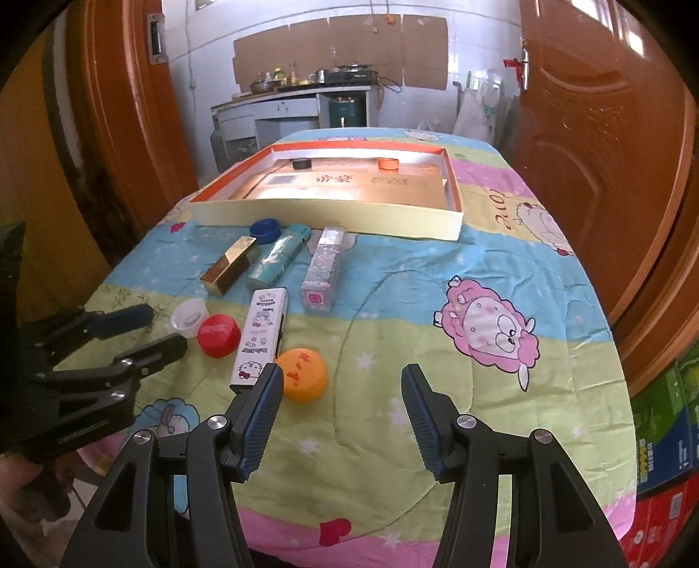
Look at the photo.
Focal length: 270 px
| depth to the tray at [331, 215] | 9 inches. |
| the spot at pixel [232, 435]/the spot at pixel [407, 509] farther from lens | The spot at pixel [407, 509]. |
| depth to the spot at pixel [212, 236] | 11 inches. |
